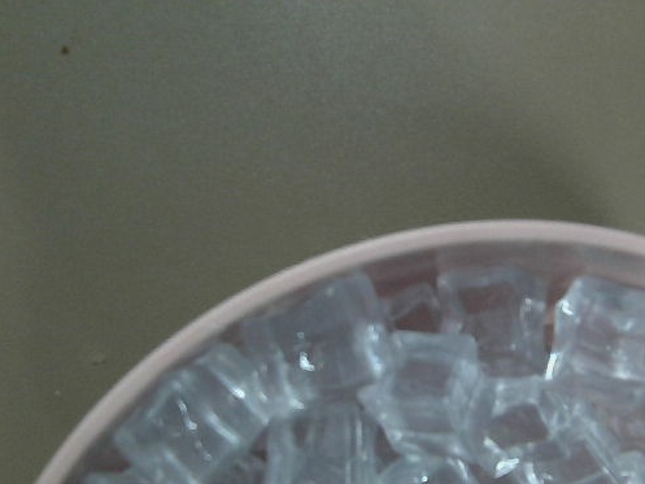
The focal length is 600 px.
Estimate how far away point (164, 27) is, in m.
0.184
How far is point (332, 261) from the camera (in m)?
0.102
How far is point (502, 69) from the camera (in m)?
0.198
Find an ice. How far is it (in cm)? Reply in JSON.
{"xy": [495, 304], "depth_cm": 13.8}
